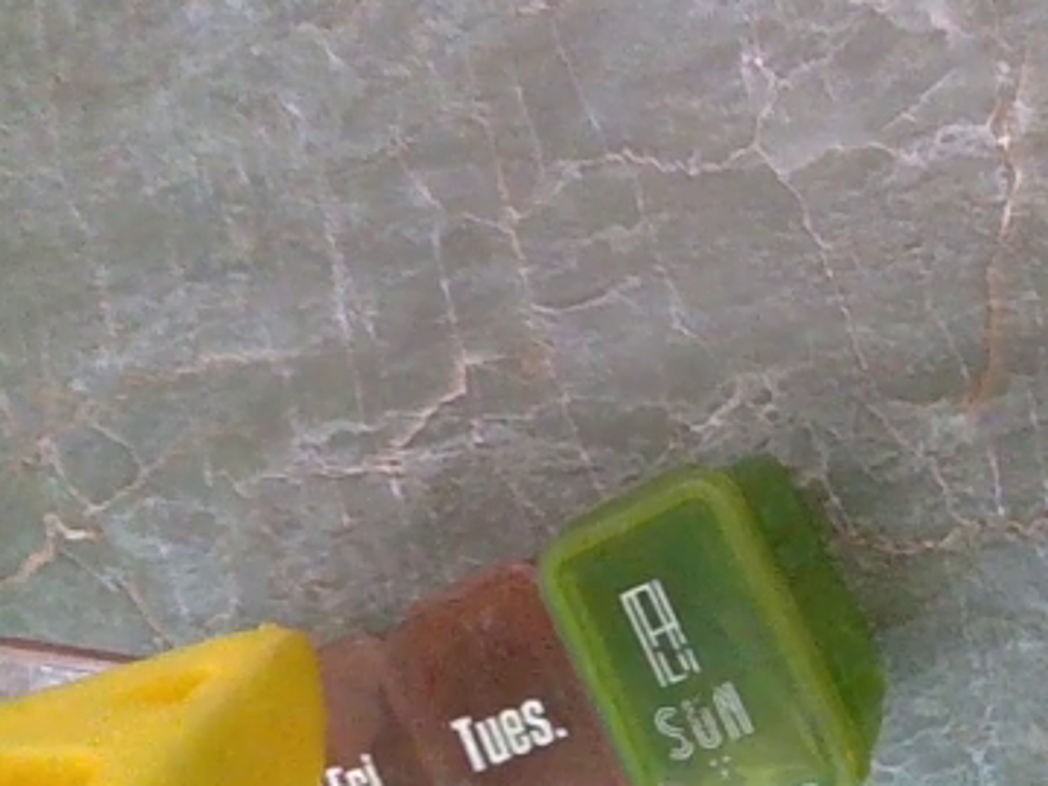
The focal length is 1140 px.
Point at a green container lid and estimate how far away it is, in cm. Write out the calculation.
Pixel: (711, 621)
Edge pixels: (604, 712), (848, 596)
Size in the image = √((848 - 604)² + (712 - 596)²) = 270 px
Actual size ≈ 3.3 cm
Distance = focal length × actual size / size in the image = 1140 × 3.3 / 270 = 13.9 cm
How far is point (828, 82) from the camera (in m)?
0.146
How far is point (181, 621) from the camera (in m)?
0.203
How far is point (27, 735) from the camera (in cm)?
7.2
